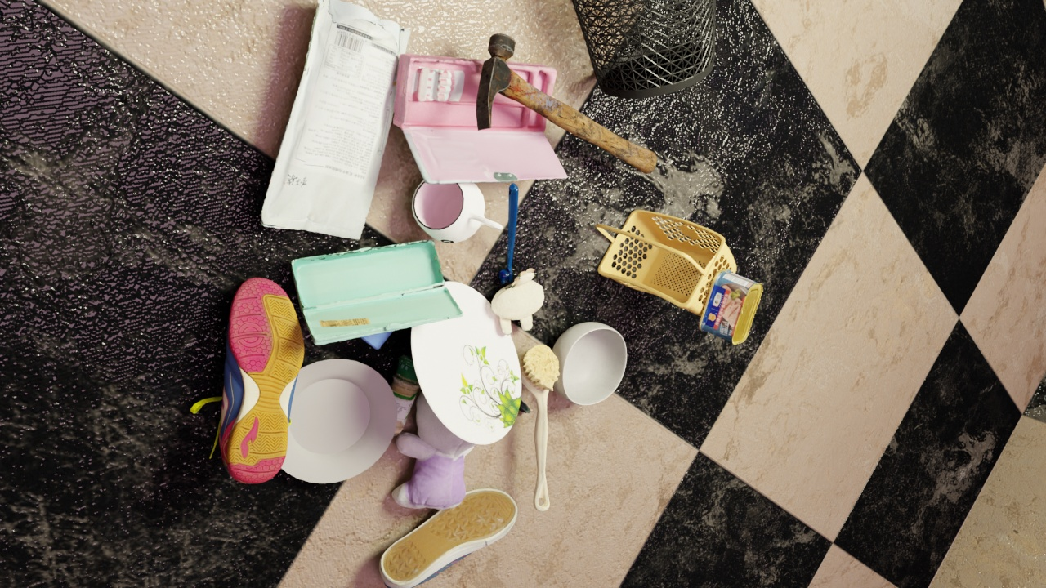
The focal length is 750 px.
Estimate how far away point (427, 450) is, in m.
1.04
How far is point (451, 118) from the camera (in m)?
0.94
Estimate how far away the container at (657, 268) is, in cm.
115.4
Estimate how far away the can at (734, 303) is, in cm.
111.0
